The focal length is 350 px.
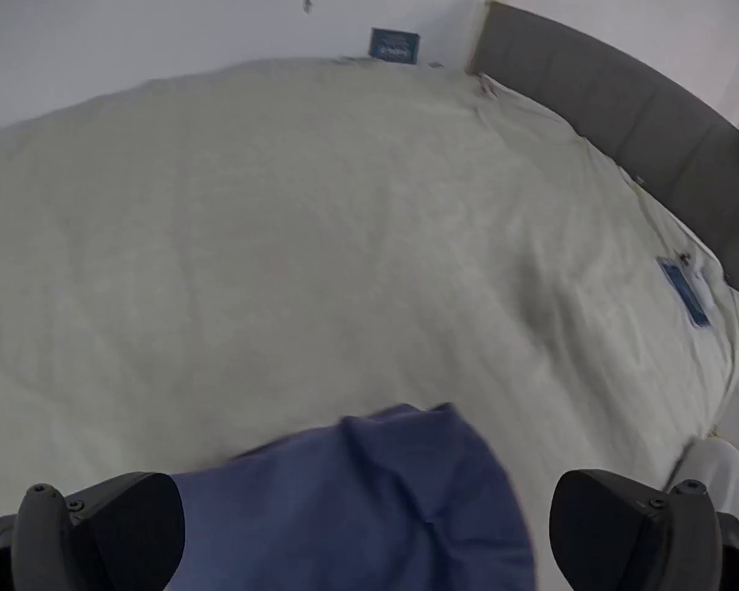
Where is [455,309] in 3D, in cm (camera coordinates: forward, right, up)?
(34.1, 8.6, -1.4)

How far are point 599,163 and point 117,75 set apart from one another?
4.093ft

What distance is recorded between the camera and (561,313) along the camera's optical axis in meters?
0.369

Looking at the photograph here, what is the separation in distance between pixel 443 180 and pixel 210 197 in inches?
12.70

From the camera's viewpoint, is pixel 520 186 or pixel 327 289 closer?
pixel 327 289

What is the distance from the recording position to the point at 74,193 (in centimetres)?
34.9

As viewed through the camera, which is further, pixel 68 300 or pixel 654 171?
pixel 654 171

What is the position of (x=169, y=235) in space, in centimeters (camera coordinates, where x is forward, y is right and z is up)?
(32.9, -21.4, 6.5)

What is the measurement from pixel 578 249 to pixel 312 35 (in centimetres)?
93.1

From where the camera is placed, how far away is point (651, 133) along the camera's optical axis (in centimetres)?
57.0

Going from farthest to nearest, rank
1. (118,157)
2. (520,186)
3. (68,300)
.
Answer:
(520,186) → (118,157) → (68,300)

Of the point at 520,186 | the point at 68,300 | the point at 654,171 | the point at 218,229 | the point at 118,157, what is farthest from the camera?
the point at 654,171

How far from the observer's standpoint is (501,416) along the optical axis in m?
0.278

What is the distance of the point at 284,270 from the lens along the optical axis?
0.329 meters

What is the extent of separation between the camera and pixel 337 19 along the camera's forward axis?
826mm

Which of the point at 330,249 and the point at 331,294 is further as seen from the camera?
the point at 330,249

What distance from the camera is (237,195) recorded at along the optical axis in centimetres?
38.7

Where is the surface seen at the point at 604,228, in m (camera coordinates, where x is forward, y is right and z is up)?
(0.509, 0.409, 0.119)

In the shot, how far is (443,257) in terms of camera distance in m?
0.385

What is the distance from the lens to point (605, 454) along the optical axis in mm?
268

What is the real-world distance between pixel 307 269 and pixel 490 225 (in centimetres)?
25.6

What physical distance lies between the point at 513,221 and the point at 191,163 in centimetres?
45.9

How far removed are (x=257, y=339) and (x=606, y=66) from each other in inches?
38.48
